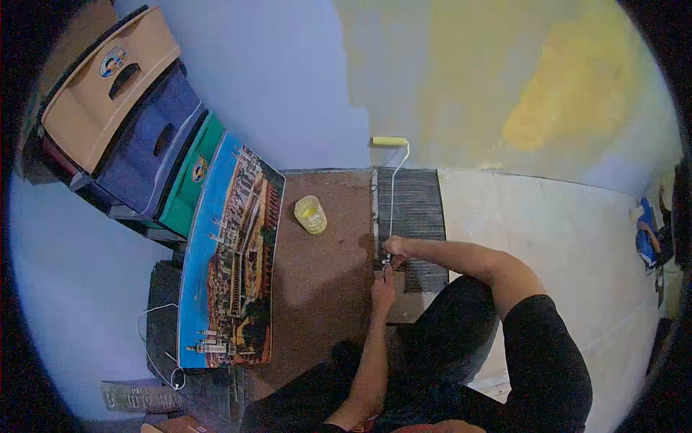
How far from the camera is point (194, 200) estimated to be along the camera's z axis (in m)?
0.509

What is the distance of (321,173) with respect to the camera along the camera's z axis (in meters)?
0.925

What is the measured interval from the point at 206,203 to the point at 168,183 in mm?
136

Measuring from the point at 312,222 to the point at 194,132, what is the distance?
0.490 meters

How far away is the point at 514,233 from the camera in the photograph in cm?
77.1

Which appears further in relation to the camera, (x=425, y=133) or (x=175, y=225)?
(x=425, y=133)

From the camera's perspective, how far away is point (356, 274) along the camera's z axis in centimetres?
75.1

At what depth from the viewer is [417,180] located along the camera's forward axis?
0.879 meters

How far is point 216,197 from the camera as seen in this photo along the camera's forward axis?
57.8cm

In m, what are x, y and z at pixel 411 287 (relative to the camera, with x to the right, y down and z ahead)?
(0.206, 0.249, 0.713)

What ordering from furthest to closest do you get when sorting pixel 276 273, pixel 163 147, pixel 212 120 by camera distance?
pixel 276 273 → pixel 212 120 → pixel 163 147

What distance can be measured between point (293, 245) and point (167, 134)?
583 mm

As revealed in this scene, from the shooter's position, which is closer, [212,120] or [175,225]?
[175,225]

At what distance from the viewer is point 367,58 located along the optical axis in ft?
1.982

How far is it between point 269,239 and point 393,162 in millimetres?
563

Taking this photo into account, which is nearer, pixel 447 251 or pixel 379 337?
pixel 447 251

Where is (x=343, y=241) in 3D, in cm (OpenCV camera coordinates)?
(-2.7, 9.7, 80.6)

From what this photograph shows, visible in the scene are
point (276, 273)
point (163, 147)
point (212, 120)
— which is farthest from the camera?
point (276, 273)

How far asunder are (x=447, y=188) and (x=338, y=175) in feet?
1.505

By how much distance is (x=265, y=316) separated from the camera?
0.661 meters

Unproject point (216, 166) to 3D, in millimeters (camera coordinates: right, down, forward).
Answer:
(-418, -150, 587)

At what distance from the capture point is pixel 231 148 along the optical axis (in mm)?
654

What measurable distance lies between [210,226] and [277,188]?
1.258ft
